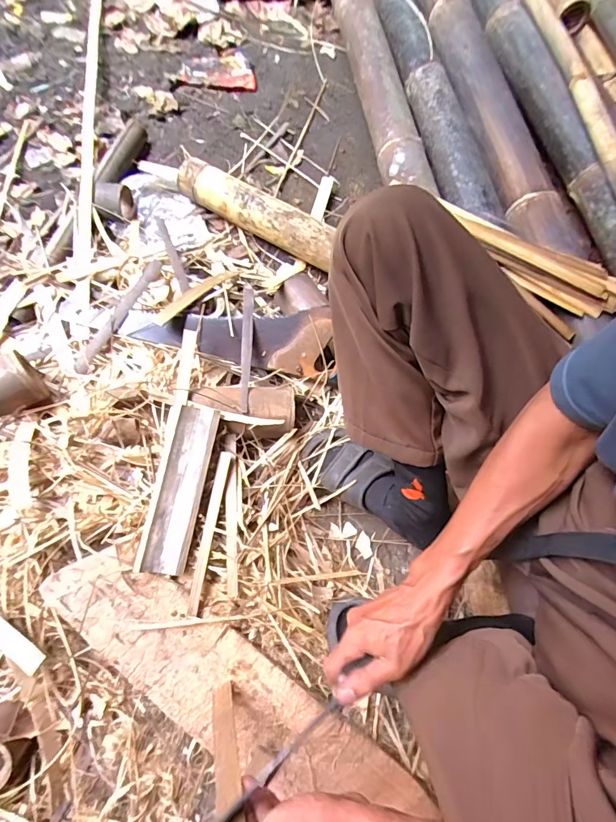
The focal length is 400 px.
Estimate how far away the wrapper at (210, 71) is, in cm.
99.2
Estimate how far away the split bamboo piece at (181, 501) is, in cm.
56.3
